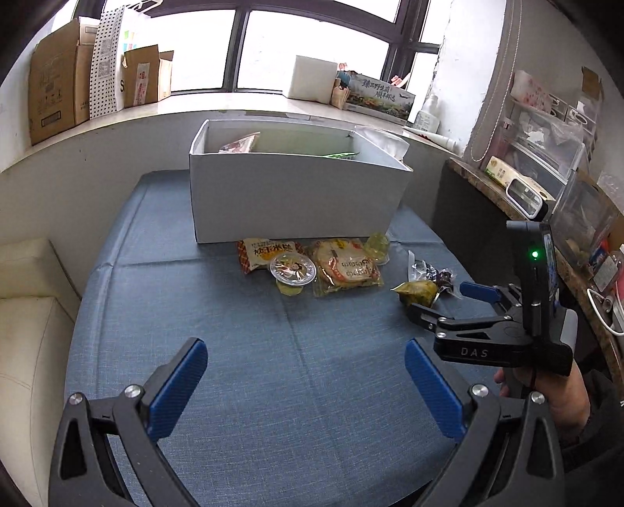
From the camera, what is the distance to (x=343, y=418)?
174 millimetres

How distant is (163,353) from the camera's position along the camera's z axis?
0.591 feet

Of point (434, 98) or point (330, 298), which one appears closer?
point (330, 298)

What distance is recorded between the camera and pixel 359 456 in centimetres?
15.0

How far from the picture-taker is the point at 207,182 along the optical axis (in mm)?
232

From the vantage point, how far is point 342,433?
0.164 m

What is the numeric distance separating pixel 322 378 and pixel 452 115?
924 millimetres

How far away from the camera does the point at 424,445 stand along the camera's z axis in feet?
0.521

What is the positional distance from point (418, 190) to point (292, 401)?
2.387 feet

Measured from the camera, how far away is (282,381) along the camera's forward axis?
0.190 meters

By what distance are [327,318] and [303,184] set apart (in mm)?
154

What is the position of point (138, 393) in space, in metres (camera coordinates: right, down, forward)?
(-0.060, 0.043, 0.060)

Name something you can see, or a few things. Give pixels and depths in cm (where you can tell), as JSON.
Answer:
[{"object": "blue-clothed table", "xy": [254, 351], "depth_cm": 20.5}, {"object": "pink packet", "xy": [240, 144], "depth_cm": 33.8}, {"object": "white box", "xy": [296, 194], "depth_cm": 27.6}, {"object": "round-cake packet", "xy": [346, 268], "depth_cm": 28.0}, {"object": "jelly cup", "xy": [293, 268], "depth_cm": 24.6}, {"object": "cluttered shelf", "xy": [546, 175]}]

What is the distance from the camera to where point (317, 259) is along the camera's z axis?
0.284 meters

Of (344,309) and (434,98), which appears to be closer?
(344,309)

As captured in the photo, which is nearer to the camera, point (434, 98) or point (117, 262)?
point (117, 262)

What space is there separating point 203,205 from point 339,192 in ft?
0.548

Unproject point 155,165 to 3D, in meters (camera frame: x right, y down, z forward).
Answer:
(-0.336, -0.230, 0.413)
